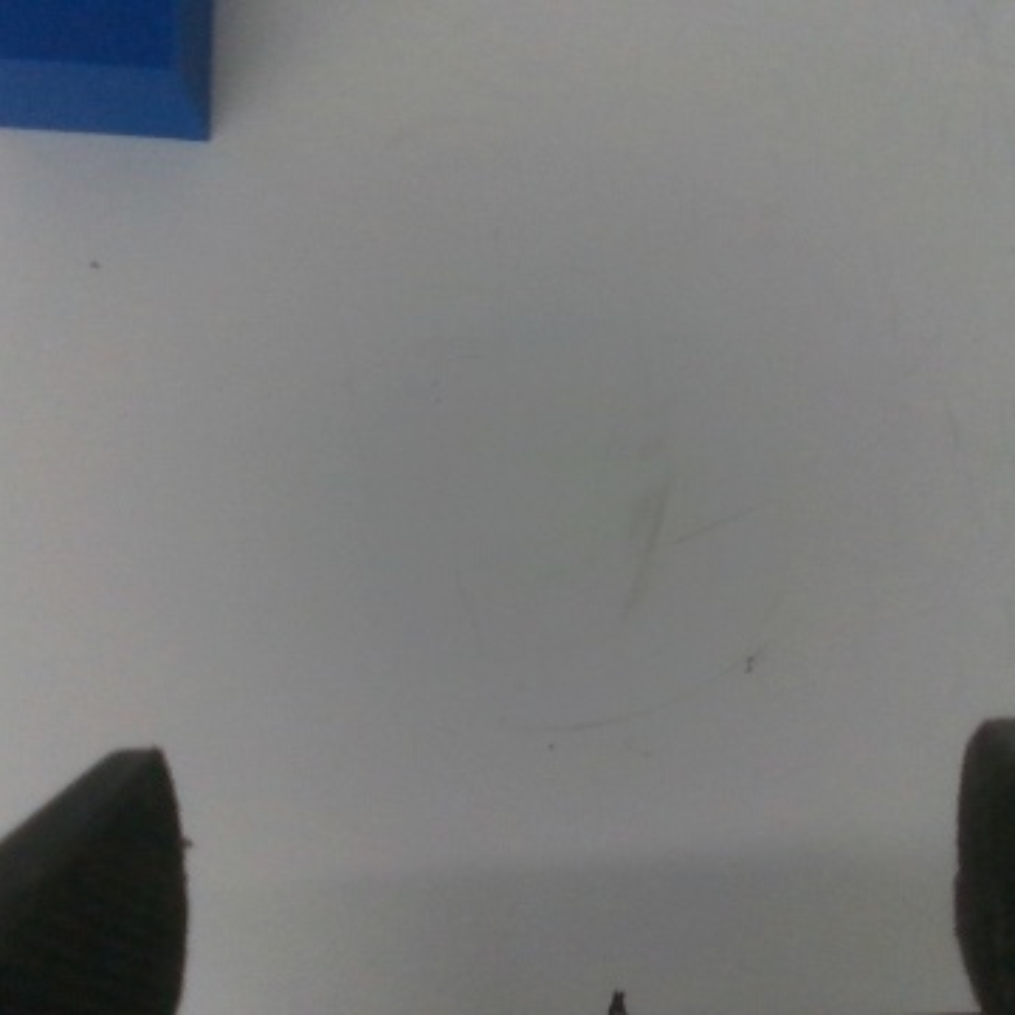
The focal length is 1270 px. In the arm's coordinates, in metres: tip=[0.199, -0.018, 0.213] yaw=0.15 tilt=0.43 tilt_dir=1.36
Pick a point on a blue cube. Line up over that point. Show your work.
Blue cube: pixel (60, 66)
Where the gripper would land: (442, 675)
Gap right in the picture ≈ -0.073 m
Gap up in the picture ≈ 0.124 m
Picture right, in the arm's axes = (cos(yaw), sin(yaw)) = (cos(0.15), sin(0.15)) = (0.989, 0.149)
Picture up, in the arm's axes = (-sin(yaw), cos(yaw)) = (-0.149, 0.989)
Move = gap right × picture right + gap up × picture up = -0.073 × (0.989, 0.149) + 0.124 × (-0.149, 0.989) = (-0.091, 0.112) m
Goal = tip + move = (0.199, -0.018) + (-0.091, 0.112) = (0.108, 0.094) m
Length of the move = √((-0.091)² + 0.112²) = 0.144 m
Lined up before the move (within 0.02 m)? 0.144 ≥ 0.02, so no
